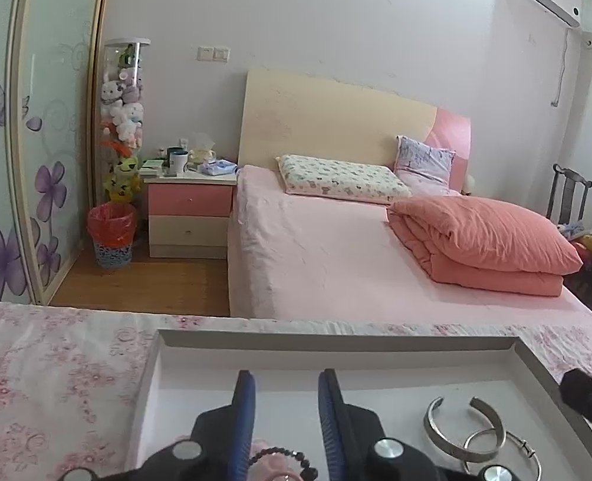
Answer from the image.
Question: Roughly how far is pixel x=205, y=336 from pixel x=145, y=71 in the actual scene?
[1] 3.44 m
[2] 2.02 m
Answer: [2] 2.02 m

Question: Who is nearer to the camera, pixel x=145, y=71 or pixel x=205, y=336?
[1] pixel x=145, y=71
[2] pixel x=205, y=336
Answer: [2] pixel x=205, y=336

Question: what is distance of pixel x=213, y=206 to the camera
[1] 2.60 m
[2] 3.74 m
[3] 1.81 m
[4] 5.37 m
Answer: [3] 1.81 m

Question: what depth is pixel x=567, y=159 at
[1] 1.18 m
[2] 0.57 m
[3] 2.42 m
[4] 4.98 m
Answer: [3] 2.42 m

Question: depth of pixel x=240, y=352
[1] 0.25 m
[2] 0.13 m
Answer: [1] 0.25 m

Question: Distance of pixel x=204, y=4 from the lens?
[1] 3.06 m
[2] 1.69 m
Answer: [2] 1.69 m

Question: How far from the camera would you say pixel x=454, y=104 is?
[1] 0.95 m
[2] 0.63 m
[3] 1.44 m
[4] 2.19 m
Answer: [4] 2.19 m

Question: How distant is pixel x=454, y=104 from pixel x=240, y=352?
[1] 0.79 m
[2] 1.39 m
[3] 0.45 m
[4] 2.46 m
Answer: [4] 2.46 m

